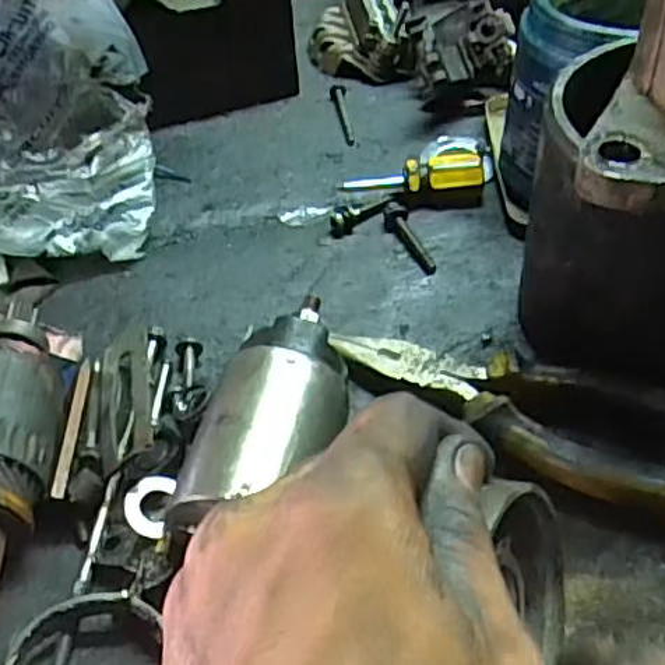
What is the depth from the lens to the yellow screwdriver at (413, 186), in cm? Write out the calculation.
Opposite edges: (340, 188), (488, 178)
Real span across the line of sight ~ 8.2 cm
Span in the image = sqrt((488 - 340)**2 + (188 - 178)**2) = 148 px
Focal length ~ 790 px
Distance from the camera = focal length * real span / span in the image = 790 * 8.2 / 148 = 43.8 cm
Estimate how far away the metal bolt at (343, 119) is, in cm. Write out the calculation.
Opposite edges: (337, 84), (348, 145)
Real span across the line of sight ~ 4.0 cm
Span in the image = sqrt((348 - 337)**2 + (145 - 84)**2) = 62 px
Distance from the camera = focal length * real span / span in the image = 790 * 4.0 / 62 = 51.0 cm
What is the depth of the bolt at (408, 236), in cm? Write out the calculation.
Opposite edges: (391, 203), (430, 275)
Real span across the line of sight ~ 4.3 cm
Span in the image = sqrt((430 - 391)**2 + (275 - 203)**2) = 82 px
Distance from the camera = focal length * real span / span in the image = 790 * 4.3 / 82 = 41.4 cm
